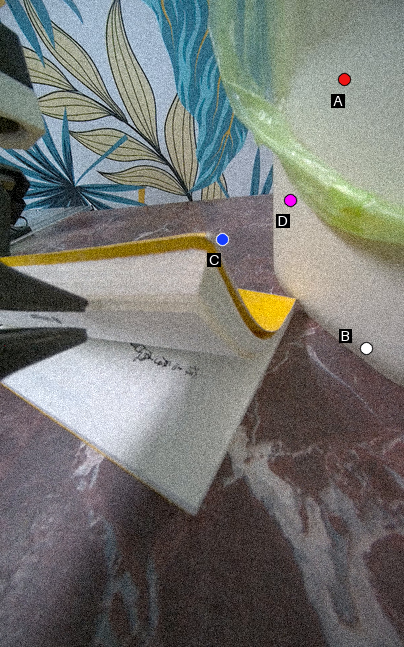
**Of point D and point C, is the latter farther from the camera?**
yes

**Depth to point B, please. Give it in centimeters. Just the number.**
12

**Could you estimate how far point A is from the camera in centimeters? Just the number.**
8

